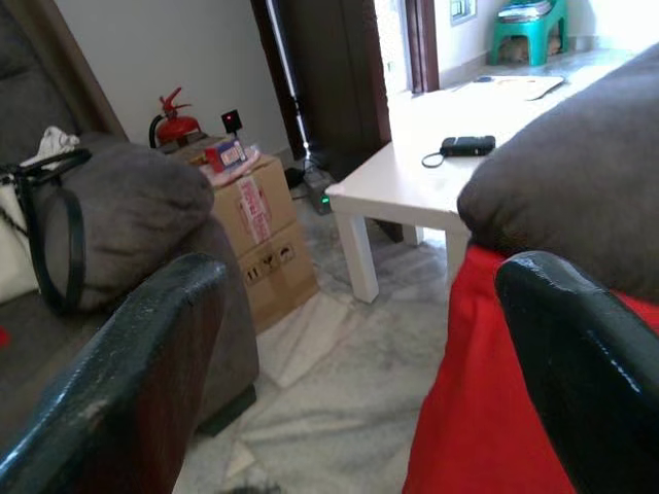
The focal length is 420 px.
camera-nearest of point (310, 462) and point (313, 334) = point (310, 462)
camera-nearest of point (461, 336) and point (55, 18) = point (461, 336)
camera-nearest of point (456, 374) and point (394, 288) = point (456, 374)
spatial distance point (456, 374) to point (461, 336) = 41 millimetres
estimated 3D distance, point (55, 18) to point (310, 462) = 1315 millimetres
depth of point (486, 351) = 422 millimetres
